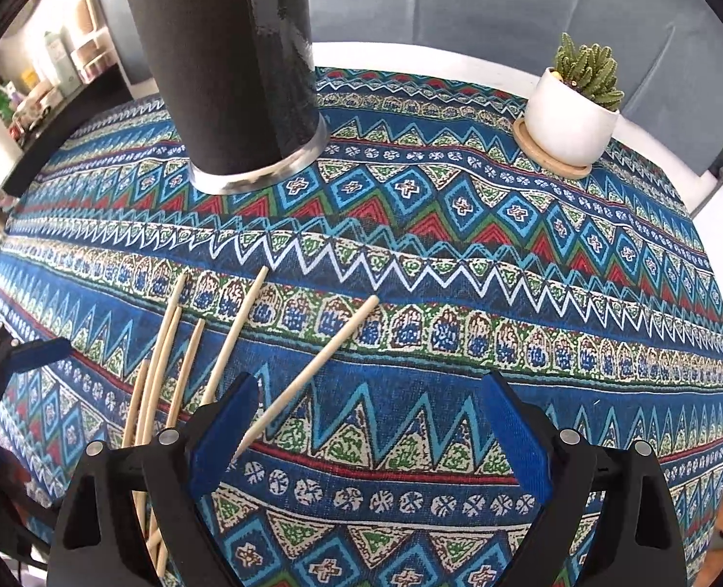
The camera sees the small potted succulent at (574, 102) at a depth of 14.1 cm.
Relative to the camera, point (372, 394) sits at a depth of 12.9 cm.
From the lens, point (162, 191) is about 19.2 cm away.
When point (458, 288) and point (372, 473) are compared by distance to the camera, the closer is point (372, 473).
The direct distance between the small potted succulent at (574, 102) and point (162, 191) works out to 32.5 cm.
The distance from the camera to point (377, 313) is 14.6 cm.
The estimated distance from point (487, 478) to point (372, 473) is 5.4 cm.
